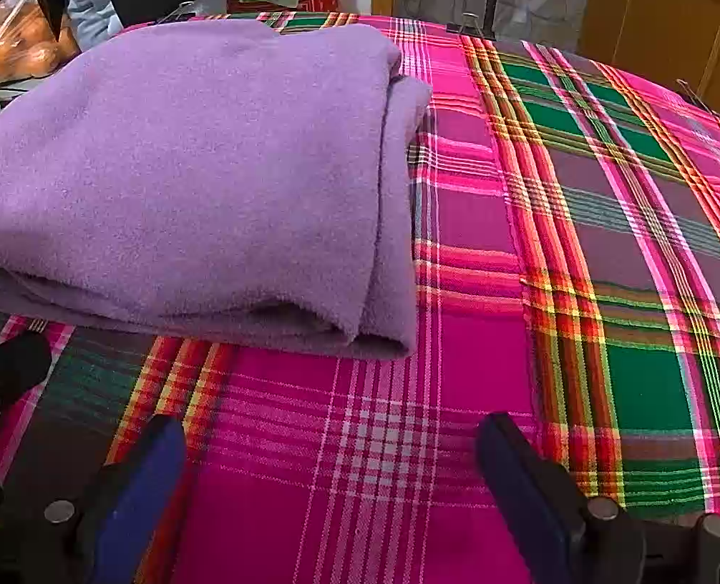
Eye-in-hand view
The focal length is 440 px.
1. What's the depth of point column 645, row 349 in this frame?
14.3 cm
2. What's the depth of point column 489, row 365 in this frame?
13.7 cm
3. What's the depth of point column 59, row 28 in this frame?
60.8 cm
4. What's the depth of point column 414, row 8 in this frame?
141.1 cm
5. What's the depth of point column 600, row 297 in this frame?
15.9 cm
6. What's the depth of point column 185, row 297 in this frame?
11.4 cm
